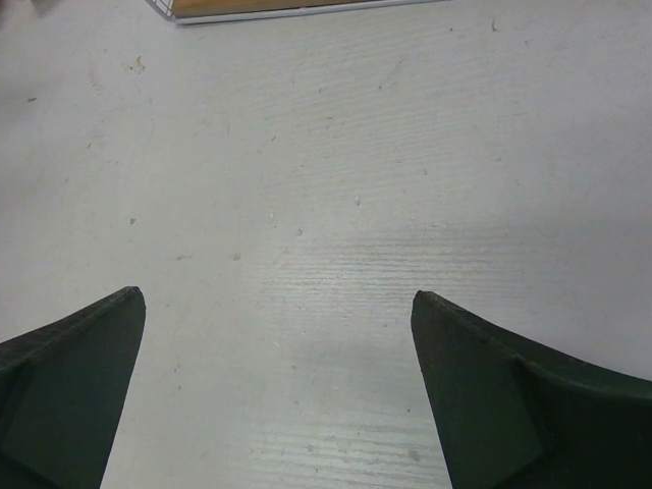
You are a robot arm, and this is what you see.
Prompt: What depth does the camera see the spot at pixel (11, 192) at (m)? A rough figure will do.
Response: 0.36 metres

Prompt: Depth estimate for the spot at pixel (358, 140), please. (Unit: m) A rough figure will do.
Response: 0.26 metres

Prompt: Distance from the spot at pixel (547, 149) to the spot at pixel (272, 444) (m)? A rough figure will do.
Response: 0.21 metres

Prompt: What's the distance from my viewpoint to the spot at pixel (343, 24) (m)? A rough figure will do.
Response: 0.27 metres

